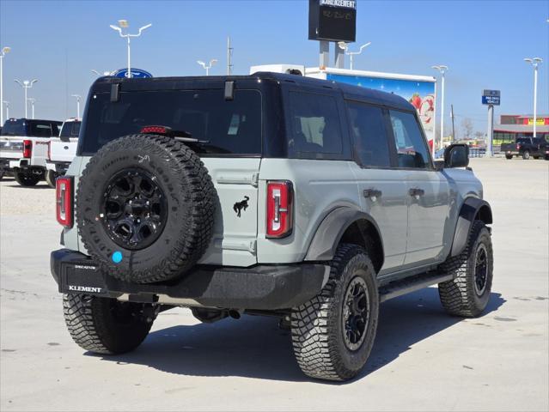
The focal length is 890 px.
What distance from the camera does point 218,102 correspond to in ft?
19.6

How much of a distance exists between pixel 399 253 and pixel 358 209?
0.96 metres

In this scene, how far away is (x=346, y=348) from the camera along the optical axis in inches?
235

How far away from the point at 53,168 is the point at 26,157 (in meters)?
1.03

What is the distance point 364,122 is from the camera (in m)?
6.92

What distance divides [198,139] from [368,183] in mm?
1386

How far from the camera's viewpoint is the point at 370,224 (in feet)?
21.5

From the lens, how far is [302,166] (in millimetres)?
5758

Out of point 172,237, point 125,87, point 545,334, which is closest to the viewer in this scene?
point 172,237

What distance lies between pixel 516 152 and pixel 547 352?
200 feet

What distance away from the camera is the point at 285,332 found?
7770mm

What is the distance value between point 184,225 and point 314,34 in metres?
23.2

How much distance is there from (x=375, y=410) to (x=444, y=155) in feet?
11.4

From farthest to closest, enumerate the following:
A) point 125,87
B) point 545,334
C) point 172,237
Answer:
1. point 545,334
2. point 125,87
3. point 172,237

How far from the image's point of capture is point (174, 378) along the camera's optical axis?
6109 millimetres

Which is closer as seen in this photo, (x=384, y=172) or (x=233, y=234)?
(x=233, y=234)

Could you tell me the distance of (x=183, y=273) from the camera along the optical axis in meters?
5.61

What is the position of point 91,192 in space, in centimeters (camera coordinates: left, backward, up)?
(116, -564, 8)

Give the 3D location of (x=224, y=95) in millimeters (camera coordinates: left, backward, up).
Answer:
(333, -5930, 738)

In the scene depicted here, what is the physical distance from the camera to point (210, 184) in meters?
5.59

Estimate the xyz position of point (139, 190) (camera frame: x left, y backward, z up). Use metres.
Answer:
(0.84, -5.52, 0.10)

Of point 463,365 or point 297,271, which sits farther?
point 463,365

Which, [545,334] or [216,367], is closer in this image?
[216,367]
